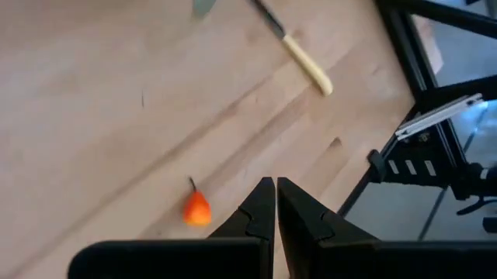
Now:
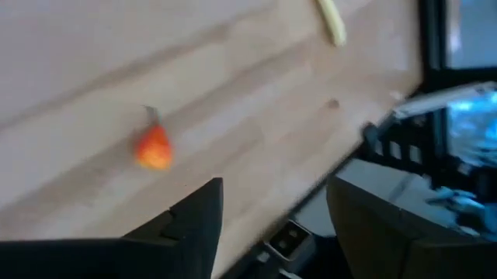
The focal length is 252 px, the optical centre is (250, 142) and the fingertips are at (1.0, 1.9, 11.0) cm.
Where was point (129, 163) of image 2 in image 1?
[180, 224]
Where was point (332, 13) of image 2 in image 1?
[316, 73]
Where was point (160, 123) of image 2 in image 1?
[198, 188]
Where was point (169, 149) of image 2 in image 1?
[209, 208]
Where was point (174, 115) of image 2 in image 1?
[207, 180]
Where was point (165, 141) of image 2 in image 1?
[205, 202]
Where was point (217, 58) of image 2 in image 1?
[232, 130]
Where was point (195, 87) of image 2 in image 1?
[219, 155]
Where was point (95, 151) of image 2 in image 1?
[155, 219]
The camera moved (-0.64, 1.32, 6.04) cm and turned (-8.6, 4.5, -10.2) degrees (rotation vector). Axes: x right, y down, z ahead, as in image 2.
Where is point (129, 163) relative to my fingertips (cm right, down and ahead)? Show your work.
Same point in image 1: (180, 224)
Lens distortion: small
Without the rotation = (180, 224) rotated by (8.6, -4.5, 10.2) degrees = (151, 170)
Disparity in x = 151 − 129 = 22 px
Pixels from centre = 151 − 250 = -99 px
Depth = (focal length × move right − pixels from centre × move ahead) ÷ disparity = (252 × (-0.64) − (-99) × 6.04) ÷ 22 = (-161.28 − (-597.96)) ÷ 22 = 436.68 ÷ 22 = 19.8 cm
Right of the camera = (x − centre x) × depth ÷ focal length = (129 − 250) × 19.8 ÷ 252 = -9.5 cm
Down from the camera = (y − centre y) × depth ÷ focal length = (163 − 142) × 19.8 ÷ 252 = 1.7 cm
Offset = (right, down, depth) − fingertips = (-9.5, 1.7, 19.8) − (1.0, 1.9, 11.0) = (-10.5, -0.2, 8.8) cm
Between the fingers? no
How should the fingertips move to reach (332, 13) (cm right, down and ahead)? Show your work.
Same point in image 1: (316, 73)
Lens distortion: small
Without the rotation = (316, 73) rotated by (8.6, -4.5, 10.2) degrees = (313, 44)
Disparity in y = 44 − 13 = 31 px
Pixels from centre = 44 − 142 = -98 px
Depth = (focal length × move down − pixels from centre × move ahead) ÷ disparity = (252 × 1.32 − (-98) × 6.04) ÷ 31 = (332.64 − (-591.92)) ÷ 31 = 924.56 ÷ 31 = 29.8 cm
Right of the camera ≈ 9.8 cm
Down from the camera ≈ -15.4 cm
Offset = (right, down, depth) − fingertips = (9.8, -15.4, 29.8) − (1.0, 1.9, 11.0) = (8.8, -17.3, 18.8) cm
Between the fingers? no
